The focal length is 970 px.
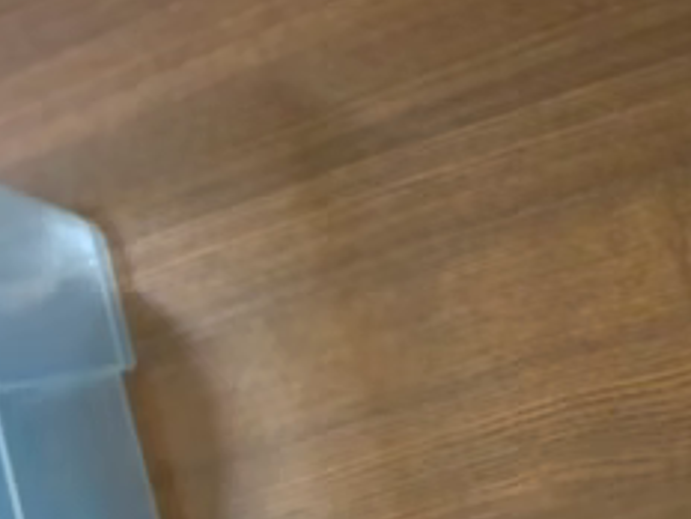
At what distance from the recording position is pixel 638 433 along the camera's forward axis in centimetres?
34.9

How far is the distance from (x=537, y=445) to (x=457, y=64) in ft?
0.50

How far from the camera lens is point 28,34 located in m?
0.46

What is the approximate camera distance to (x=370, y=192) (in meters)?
0.39

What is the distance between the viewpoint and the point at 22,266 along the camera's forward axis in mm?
365

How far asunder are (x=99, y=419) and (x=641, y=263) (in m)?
0.21

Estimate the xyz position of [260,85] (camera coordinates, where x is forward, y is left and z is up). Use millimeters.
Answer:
(414, 33, 73)

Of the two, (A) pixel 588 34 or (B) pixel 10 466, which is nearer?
(B) pixel 10 466

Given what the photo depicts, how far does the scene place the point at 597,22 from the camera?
1.202 ft

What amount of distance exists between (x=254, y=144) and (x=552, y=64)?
12.8 centimetres

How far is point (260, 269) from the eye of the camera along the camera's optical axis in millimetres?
407

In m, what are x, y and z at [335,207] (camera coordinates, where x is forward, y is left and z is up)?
(0.398, 0.002, 0.021)

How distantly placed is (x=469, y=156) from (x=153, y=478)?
0.18 metres

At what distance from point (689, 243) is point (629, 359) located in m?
0.05

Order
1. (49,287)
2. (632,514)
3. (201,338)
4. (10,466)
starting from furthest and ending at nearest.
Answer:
(201,338) > (49,287) > (632,514) > (10,466)

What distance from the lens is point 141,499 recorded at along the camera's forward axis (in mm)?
401

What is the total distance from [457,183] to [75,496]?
0.18 m

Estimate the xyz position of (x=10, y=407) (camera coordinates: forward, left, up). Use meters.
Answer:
(0.323, 0.102, -0.046)

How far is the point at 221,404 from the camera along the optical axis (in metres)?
0.41

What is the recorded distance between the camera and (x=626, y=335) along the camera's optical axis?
1.159 ft

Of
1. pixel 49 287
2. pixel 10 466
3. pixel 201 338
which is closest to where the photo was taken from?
pixel 10 466

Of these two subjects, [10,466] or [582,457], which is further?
[582,457]
